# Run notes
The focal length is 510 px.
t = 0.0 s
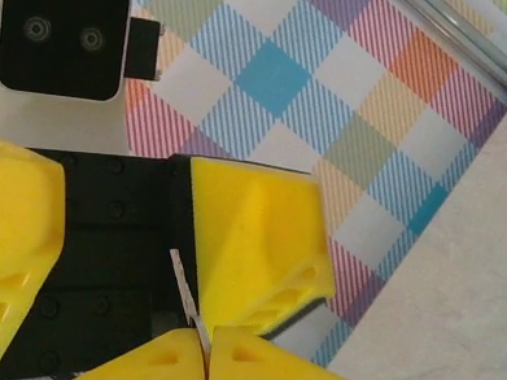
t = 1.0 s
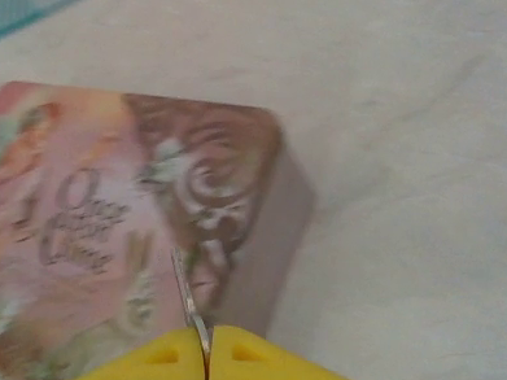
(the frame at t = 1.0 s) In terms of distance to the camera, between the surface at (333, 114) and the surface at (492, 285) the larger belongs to the surface at (333, 114).
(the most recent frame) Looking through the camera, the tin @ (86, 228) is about 277mm away.
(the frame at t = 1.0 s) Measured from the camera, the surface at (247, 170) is 254mm away.
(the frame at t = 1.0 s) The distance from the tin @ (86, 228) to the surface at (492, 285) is 215mm.
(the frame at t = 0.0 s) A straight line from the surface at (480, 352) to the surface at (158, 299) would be 444mm long.
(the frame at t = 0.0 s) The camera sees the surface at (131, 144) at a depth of 714mm.
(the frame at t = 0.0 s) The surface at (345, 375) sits 662mm from the camera.
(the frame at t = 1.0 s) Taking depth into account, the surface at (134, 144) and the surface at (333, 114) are 143mm apart.
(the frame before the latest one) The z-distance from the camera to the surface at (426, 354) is 575mm.
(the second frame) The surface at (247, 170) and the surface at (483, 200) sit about 137mm from each other.
